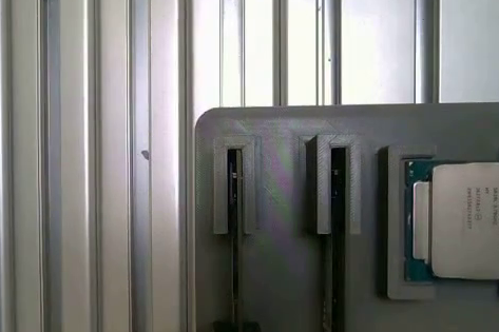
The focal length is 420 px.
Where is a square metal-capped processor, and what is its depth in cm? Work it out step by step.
Location: (484, 209)
Edge pixels: (485, 162), (485, 278)
Size in pixels = 278 - 162 = 116 px
Actual size ~ 4.2 cm
Distance = focal length * actual size / size in pixels = 420 * 4.2 / 116 = 15.2 cm
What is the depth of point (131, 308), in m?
0.182
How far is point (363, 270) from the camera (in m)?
0.164
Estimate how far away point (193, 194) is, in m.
0.179
